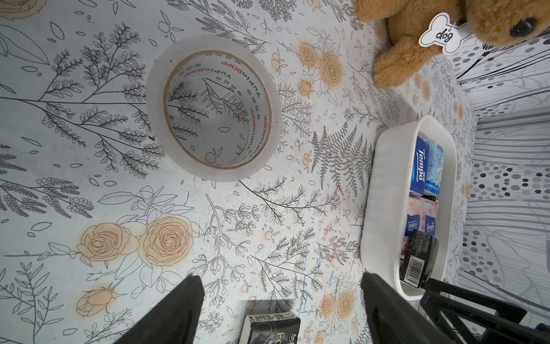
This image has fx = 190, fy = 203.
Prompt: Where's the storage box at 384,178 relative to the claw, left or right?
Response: Right, as far as I can tell.

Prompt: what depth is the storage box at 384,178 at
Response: That's 0.285 metres.

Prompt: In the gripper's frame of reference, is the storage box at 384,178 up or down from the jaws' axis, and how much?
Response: Go 0.047 metres down.

